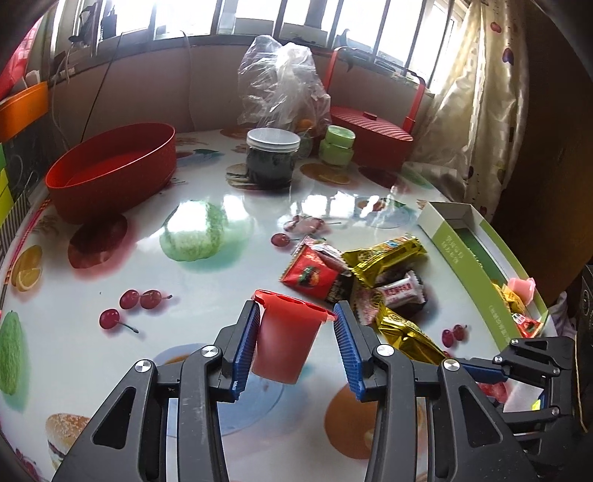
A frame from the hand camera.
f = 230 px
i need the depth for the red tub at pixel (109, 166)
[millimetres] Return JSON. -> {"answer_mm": 279}
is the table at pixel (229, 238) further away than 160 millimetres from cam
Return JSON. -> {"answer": true}
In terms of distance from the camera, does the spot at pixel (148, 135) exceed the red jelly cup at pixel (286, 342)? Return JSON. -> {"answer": true}
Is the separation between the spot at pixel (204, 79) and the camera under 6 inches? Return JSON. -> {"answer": false}
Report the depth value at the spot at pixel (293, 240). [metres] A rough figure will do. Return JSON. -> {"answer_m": 0.23}
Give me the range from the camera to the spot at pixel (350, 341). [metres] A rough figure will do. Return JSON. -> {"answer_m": 0.08}
